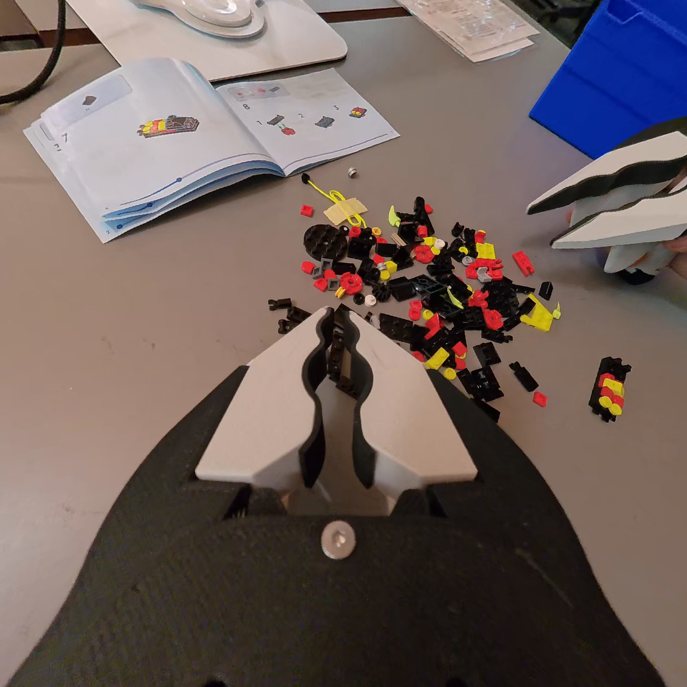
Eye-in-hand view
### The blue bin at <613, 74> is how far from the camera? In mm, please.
Roughly 291 mm.

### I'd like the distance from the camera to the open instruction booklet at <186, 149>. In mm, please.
185 mm or so.

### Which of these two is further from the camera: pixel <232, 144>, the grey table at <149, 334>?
Looks like pixel <232, 144>.

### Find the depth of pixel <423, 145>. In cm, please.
It's about 28 cm away.

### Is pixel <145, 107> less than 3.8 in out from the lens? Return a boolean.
False

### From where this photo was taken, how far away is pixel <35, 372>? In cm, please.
About 14 cm.

